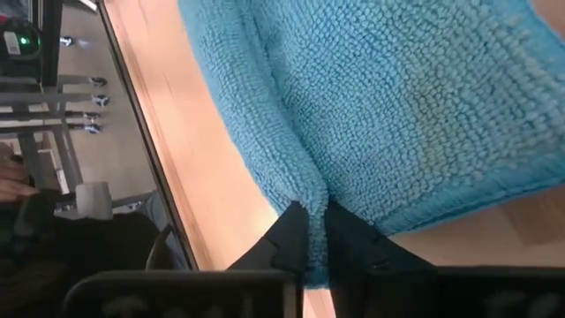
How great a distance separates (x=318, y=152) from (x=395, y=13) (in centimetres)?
5.1

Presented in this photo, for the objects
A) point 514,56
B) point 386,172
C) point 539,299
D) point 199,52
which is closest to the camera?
point 539,299

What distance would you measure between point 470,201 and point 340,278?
0.043 meters

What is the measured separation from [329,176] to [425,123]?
0.036 m

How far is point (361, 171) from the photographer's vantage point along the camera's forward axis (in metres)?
0.098

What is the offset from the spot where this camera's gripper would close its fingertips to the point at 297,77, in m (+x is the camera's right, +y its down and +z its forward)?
(-0.005, -0.051, 0.004)

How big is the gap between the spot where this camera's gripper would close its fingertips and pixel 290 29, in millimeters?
71

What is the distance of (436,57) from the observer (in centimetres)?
8.2

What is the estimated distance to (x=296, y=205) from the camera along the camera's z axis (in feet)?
0.320

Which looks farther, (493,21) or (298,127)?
(298,127)

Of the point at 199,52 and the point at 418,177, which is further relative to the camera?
the point at 199,52

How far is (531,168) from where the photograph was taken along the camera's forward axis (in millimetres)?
72

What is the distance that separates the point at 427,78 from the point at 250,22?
77 mm

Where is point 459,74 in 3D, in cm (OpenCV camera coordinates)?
(4.9, -2.4, 7.9)

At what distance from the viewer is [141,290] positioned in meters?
0.035

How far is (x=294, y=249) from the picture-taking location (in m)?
0.067

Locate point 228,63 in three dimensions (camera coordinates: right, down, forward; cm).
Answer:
(-2.3, -4.0, 11.8)

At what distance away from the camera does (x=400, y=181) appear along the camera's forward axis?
0.091 meters

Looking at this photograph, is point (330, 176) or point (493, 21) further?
point (330, 176)

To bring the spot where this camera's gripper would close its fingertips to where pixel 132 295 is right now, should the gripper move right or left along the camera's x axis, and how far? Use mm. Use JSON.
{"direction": "left", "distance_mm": 29}

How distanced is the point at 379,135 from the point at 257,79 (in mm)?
54

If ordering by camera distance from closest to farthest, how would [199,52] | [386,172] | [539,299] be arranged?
1. [539,299]
2. [386,172]
3. [199,52]

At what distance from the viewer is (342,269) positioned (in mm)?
82

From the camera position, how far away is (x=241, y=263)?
62mm

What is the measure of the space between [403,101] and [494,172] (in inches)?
1.25

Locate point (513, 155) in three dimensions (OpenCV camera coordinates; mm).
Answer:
(60, -1, 74)
